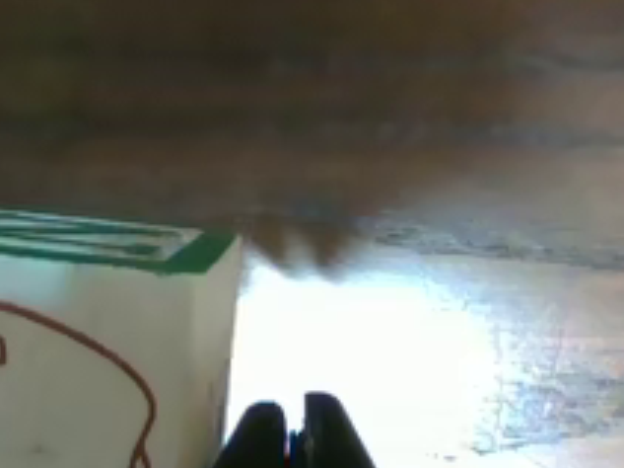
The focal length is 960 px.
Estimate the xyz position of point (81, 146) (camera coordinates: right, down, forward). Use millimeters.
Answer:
(-26, -10, 108)

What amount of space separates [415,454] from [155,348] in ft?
0.206

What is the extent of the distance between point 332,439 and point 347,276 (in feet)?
0.102

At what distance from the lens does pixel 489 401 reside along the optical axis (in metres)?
0.120

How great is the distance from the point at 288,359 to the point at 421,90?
37 millimetres

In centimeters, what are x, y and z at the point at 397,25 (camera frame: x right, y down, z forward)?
(0.9, -2.2, 10.1)

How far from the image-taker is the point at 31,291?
0.068 meters

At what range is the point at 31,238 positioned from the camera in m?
0.082

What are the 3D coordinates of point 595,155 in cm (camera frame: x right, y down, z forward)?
(3.1, -0.9, 10.6)

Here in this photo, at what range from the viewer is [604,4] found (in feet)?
0.324

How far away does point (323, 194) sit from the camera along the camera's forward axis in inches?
4.30

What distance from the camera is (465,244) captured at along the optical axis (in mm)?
111

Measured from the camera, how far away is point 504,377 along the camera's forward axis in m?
0.118

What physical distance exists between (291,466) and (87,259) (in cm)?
2.7

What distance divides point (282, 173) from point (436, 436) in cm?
3.9

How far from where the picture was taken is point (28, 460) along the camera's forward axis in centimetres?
7.0

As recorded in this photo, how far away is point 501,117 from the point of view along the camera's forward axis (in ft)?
0.342
